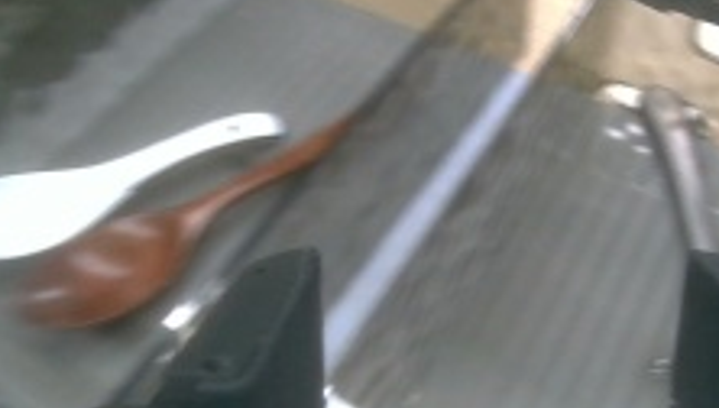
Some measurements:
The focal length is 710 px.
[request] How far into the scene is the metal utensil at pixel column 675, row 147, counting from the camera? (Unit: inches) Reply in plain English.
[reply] In camera coordinates, the metal utensil at pixel column 675, row 147 has a depth of 11.4 in.
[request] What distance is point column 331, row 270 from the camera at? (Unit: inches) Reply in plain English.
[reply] From the viewpoint of this photo, point column 331, row 270 is 10.1 in away.
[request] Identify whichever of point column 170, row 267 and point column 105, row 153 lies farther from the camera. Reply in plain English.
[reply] Between point column 170, row 267 and point column 105, row 153, the greater distance from the camera belongs to point column 105, row 153.
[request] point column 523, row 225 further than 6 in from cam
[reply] yes
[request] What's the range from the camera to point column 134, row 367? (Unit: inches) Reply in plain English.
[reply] Point column 134, row 367 sits 10.2 in from the camera.
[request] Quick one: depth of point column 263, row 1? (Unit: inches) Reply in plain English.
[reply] From the lens, point column 263, row 1 is about 14.8 in away.
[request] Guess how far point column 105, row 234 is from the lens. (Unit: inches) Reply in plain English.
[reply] Measured from the camera, point column 105, row 234 is 10.8 in away.
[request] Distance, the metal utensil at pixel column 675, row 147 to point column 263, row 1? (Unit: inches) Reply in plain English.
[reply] The actual distance between the metal utensil at pixel column 675, row 147 and point column 263, row 1 is close to 8.5 in.
